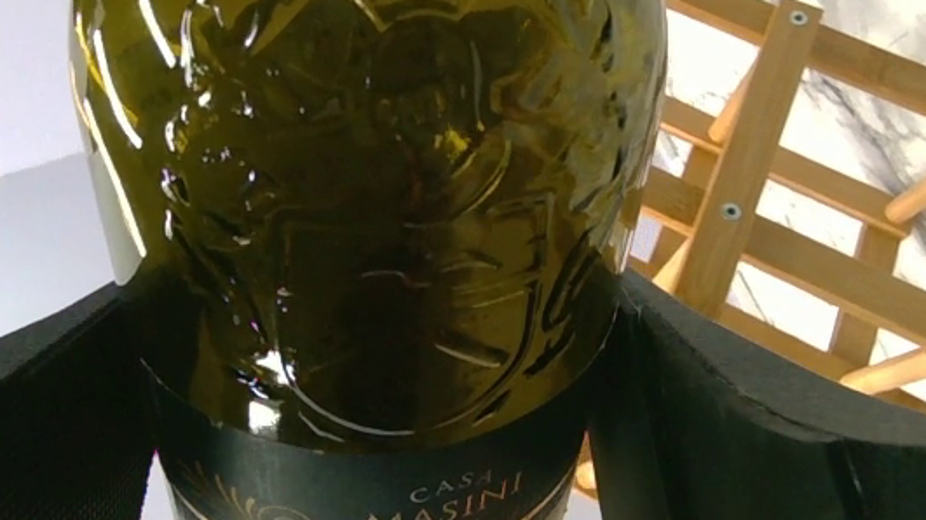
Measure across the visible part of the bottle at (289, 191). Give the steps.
True size: about 6.3 cm
Opposite edges: (96, 191), (635, 191)
Size in pixels = 635 - 96 = 539 px
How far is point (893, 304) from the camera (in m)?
0.295
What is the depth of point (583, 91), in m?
0.079
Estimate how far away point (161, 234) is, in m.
0.081
